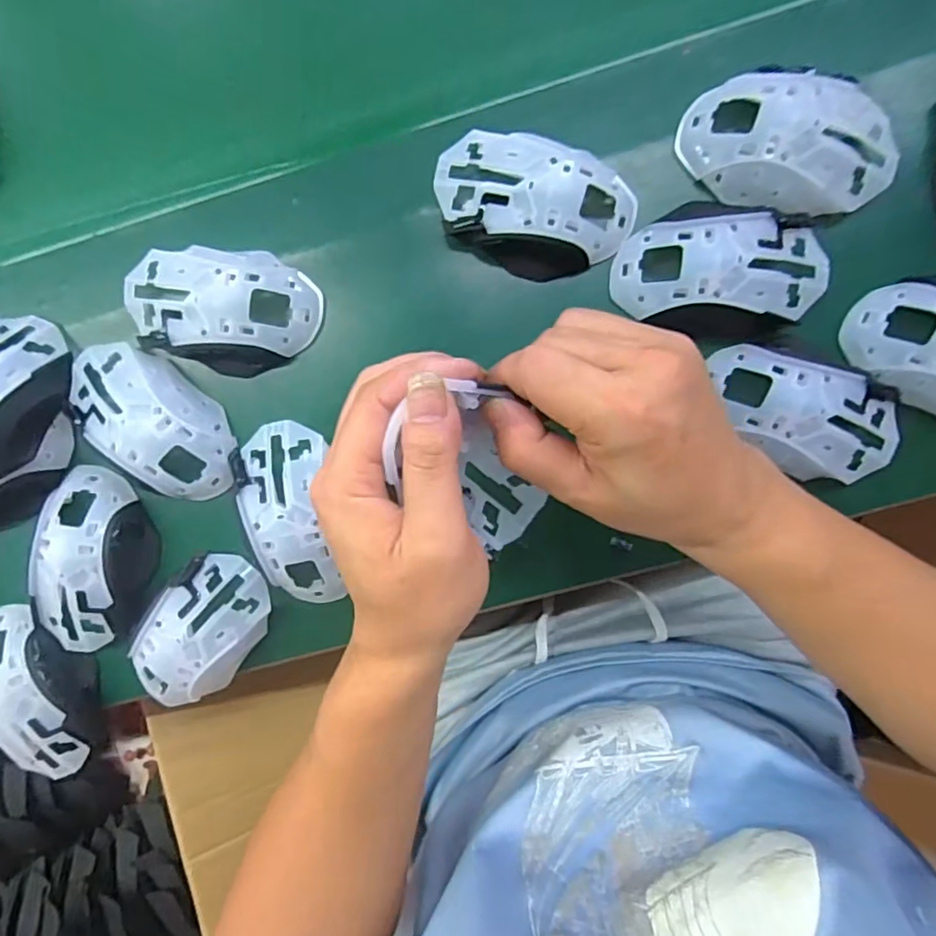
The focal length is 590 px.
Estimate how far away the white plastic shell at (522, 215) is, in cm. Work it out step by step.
Edge pixels: (437, 204), (637, 204)
True size ~ 11.8 cm
Size in the image = 637 - 437 = 200 px
Distance = focal length * true size / size in the image = 590 * 11.8 / 200 = 34.8 cm
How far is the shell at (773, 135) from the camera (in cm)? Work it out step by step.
Edge pixels: (674, 146), (898, 147)
True size ~ 12.8 cm
Size in the image = sqrt((898 - 674)**2 + (147 - 146)**2) = 224 px
Distance = focal length * true size / size in the image = 590 * 12.8 / 224 = 33.7 cm
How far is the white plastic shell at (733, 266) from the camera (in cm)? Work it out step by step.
Edge pixels: (611, 264), (829, 267)
True size ~ 12.5 cm
Size in the image = sqrt((829 - 611)**2 + (267 - 264)**2) = 218 px
Distance = focal length * true size / size in the image = 590 * 12.5 / 218 = 33.8 cm
